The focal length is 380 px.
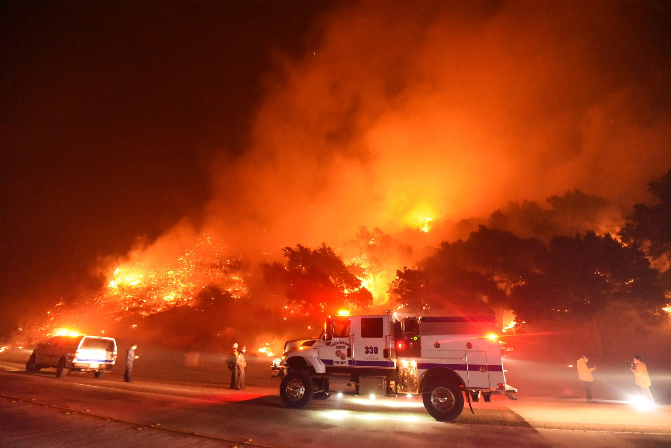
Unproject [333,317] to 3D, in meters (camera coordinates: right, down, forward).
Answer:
(-0.05, 2.68, 10.89)

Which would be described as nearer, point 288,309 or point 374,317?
point 374,317

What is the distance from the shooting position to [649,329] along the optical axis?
26.9 metres

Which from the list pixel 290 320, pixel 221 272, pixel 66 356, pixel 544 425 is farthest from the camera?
pixel 221 272

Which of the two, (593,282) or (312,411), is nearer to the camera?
(312,411)

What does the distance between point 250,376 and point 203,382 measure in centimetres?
323

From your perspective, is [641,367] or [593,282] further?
[593,282]

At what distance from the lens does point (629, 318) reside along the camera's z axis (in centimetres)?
2786

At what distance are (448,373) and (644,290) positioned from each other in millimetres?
22844

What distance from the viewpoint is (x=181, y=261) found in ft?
135

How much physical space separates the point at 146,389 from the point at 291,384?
5.87 meters

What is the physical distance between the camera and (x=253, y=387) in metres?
14.9

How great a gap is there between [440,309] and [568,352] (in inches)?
376

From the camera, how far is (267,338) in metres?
32.6

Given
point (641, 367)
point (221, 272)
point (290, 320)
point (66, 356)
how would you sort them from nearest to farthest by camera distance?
1. point (641, 367)
2. point (66, 356)
3. point (290, 320)
4. point (221, 272)

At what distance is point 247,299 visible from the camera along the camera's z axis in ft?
112

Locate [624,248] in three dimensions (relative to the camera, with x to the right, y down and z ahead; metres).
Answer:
(19.08, 1.59, 25.14)

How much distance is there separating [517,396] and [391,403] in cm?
519

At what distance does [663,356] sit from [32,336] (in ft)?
177

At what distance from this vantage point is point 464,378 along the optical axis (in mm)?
8992

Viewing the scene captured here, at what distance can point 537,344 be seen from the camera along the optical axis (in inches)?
1186

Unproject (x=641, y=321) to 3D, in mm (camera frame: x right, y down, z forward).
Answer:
(21968, 7008, 27359)

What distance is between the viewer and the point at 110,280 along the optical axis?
4072 centimetres
